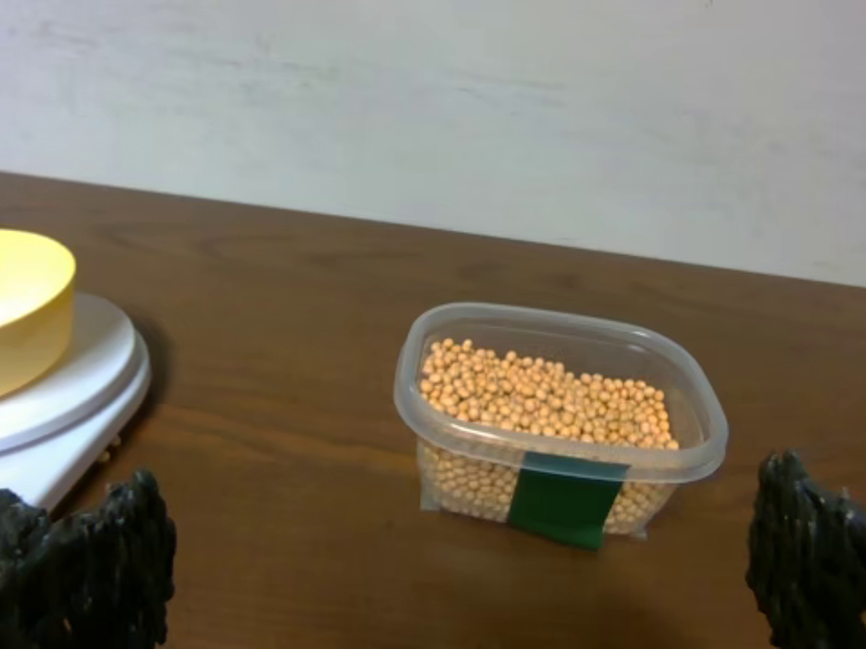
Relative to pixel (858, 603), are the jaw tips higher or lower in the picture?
Higher.

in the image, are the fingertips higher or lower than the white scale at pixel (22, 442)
Lower.

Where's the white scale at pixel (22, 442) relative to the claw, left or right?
Left.

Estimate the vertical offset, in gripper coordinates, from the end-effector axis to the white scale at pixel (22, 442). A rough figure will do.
Down by 9 cm.

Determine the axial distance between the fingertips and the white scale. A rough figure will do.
15 cm.

